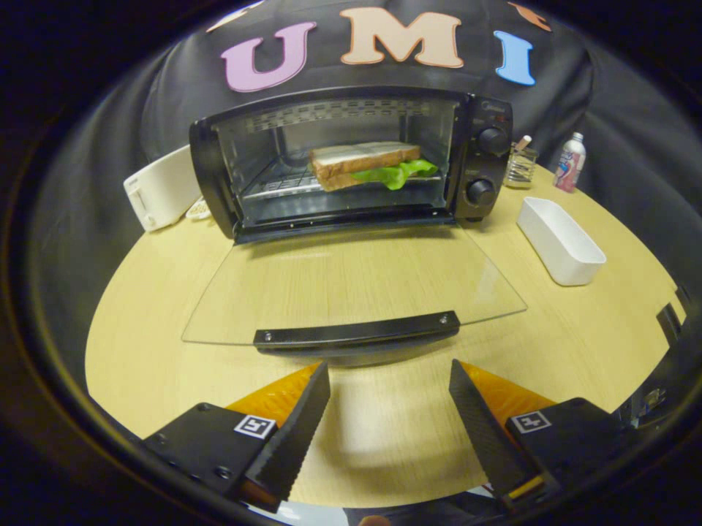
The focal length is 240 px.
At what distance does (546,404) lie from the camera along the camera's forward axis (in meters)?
0.059

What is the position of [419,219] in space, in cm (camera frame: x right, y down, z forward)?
(7.3, -5.5, 24.9)

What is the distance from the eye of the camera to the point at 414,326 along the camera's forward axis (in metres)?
0.145

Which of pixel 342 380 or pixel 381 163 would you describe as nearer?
pixel 342 380

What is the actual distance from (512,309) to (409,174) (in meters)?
0.175

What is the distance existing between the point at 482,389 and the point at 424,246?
7.45 inches

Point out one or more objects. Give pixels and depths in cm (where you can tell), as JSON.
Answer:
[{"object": "pale wooden table", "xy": [137, 351]}, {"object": "white appliance", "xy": [163, 188]}, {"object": "bottle", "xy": [570, 162], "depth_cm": 33.7}, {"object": "toaster oven", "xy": [357, 164], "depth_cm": 20.5}, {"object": "small glass jar", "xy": [521, 166]}, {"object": "white rectangular tray", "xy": [561, 241], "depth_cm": 17.4}]

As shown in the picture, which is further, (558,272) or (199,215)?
(199,215)

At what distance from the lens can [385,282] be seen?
22.0 cm

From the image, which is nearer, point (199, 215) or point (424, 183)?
point (424, 183)

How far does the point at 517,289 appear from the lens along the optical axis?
194 mm

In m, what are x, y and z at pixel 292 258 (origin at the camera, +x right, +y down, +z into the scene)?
(-0.065, -0.005, 0.258)

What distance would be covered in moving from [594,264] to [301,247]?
32.9 centimetres

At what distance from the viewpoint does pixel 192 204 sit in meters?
0.423

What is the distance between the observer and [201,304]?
225 millimetres

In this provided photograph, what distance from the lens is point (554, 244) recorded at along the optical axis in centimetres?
18.6

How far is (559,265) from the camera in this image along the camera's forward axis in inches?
7.16

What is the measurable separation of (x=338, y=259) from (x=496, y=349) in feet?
0.588
